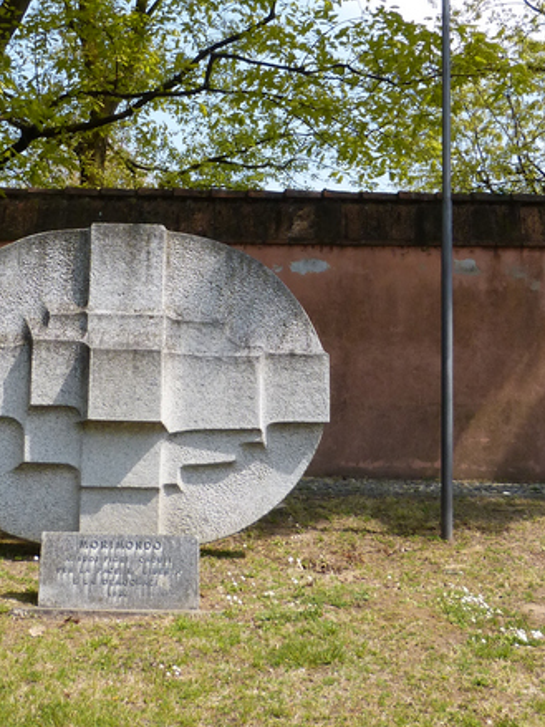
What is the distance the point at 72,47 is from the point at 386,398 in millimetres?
5353

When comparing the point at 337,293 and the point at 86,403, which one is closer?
the point at 86,403

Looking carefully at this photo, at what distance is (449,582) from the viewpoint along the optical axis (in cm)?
653

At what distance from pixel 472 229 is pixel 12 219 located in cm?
378

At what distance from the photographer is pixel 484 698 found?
195 inches

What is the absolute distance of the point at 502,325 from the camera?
942cm

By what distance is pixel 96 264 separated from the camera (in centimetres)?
654

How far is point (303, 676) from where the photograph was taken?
511cm

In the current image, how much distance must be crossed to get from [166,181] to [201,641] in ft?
30.1

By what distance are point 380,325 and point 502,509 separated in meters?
1.90

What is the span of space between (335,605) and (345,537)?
55.9 inches

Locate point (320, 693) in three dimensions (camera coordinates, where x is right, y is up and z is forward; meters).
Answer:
(0.19, -1.32, 4.93)

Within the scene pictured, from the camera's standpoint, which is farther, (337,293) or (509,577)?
(337,293)

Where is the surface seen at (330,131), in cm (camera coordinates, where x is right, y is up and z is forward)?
(58, 232, 1154)

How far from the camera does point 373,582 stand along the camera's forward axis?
6507 millimetres

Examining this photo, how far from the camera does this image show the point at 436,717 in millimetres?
4738

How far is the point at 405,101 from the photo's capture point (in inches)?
433

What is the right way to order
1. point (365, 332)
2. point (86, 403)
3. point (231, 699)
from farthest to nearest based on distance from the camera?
1. point (365, 332)
2. point (86, 403)
3. point (231, 699)

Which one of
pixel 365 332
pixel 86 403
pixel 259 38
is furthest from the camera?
pixel 259 38

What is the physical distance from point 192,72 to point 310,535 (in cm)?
589

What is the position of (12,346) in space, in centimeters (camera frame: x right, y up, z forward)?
(-144, 10, 646)

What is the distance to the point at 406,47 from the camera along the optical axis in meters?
10.9

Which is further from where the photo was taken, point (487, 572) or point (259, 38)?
point (259, 38)
